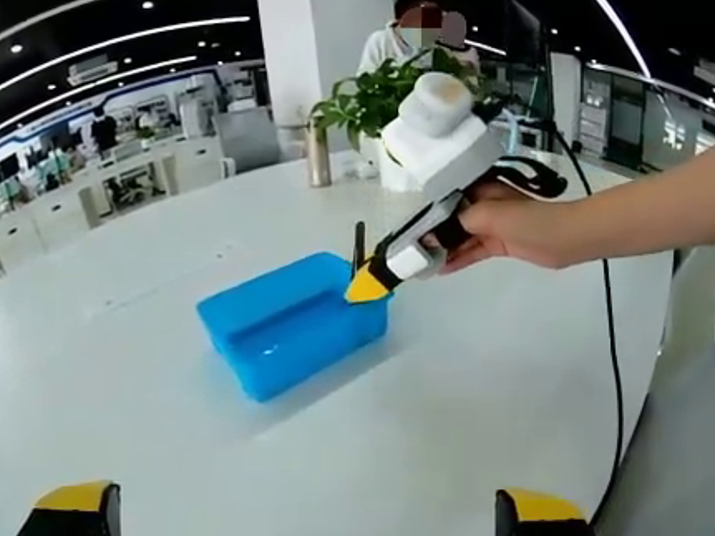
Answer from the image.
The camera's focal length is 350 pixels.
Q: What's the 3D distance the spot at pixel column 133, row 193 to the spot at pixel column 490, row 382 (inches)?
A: About 181.3 inches apart.
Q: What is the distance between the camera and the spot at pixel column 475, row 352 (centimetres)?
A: Maybe 33.4 centimetres.
